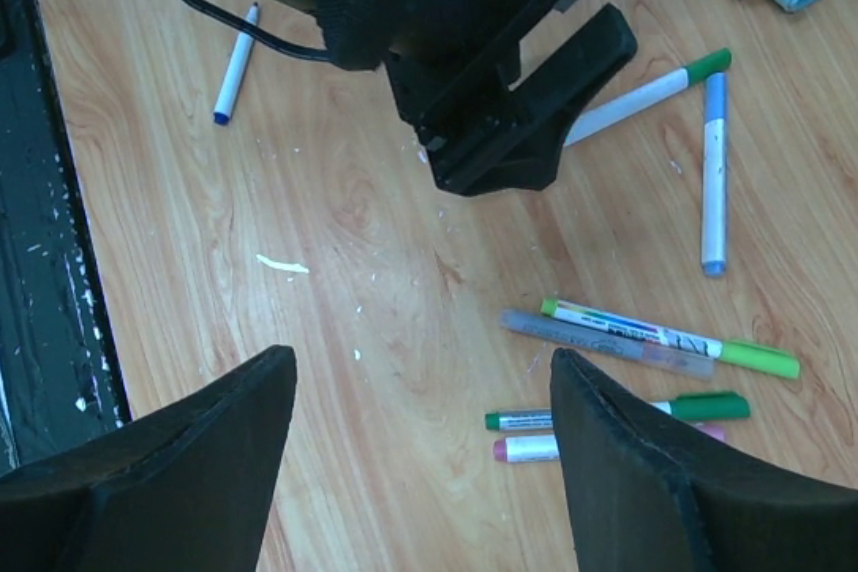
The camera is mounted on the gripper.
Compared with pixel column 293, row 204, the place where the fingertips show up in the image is lower.
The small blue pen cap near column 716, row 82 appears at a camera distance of 365 mm.
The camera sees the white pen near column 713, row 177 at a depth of 353 mm.
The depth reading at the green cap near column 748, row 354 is 333 mm.
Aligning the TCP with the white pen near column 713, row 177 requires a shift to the right.
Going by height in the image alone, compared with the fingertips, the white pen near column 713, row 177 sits higher.
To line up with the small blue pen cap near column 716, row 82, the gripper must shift right.
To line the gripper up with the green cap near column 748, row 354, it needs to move 170 mm right.
